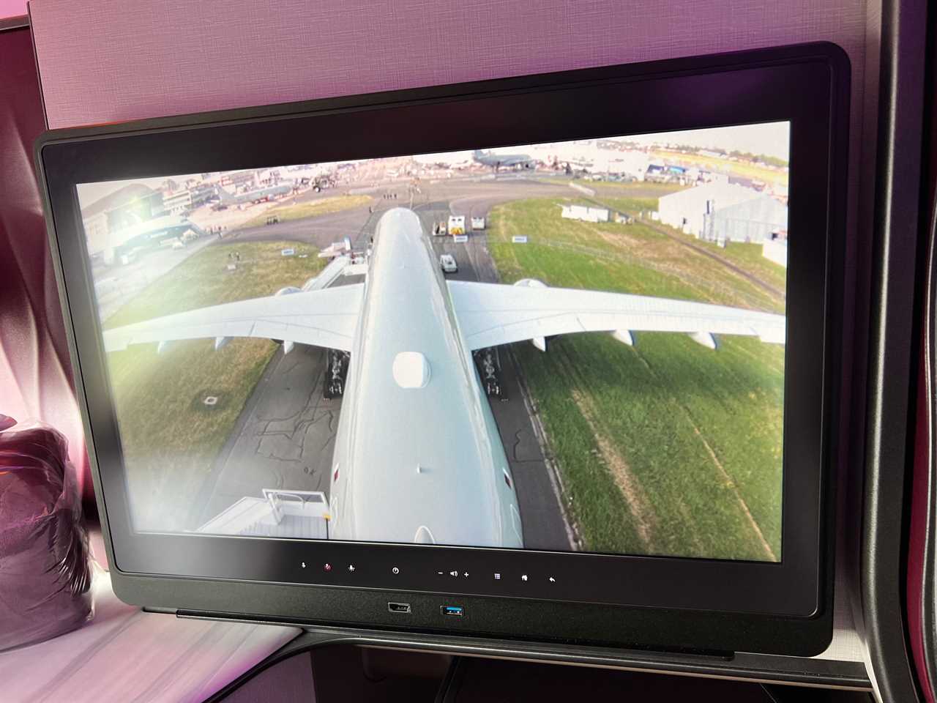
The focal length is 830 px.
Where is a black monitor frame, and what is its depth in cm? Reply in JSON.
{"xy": [581, 578], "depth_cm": 59.0}
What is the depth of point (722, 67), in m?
0.521
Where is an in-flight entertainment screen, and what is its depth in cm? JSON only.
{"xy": [460, 347], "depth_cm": 58.4}
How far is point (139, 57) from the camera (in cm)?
68.3
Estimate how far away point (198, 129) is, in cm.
60.7
